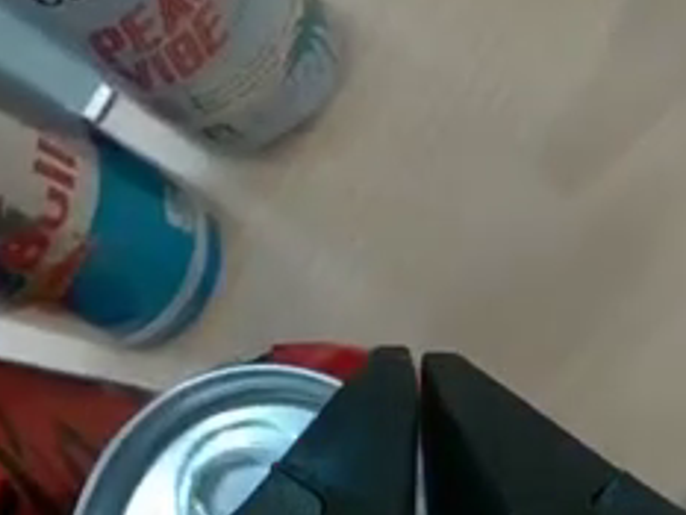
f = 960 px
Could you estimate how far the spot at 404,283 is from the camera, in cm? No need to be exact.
about 25cm
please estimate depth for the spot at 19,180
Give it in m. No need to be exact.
about 0.18m
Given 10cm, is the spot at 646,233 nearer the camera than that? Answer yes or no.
no
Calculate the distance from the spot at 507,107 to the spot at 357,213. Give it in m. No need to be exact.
about 0.05m
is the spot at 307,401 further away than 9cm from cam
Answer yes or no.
yes
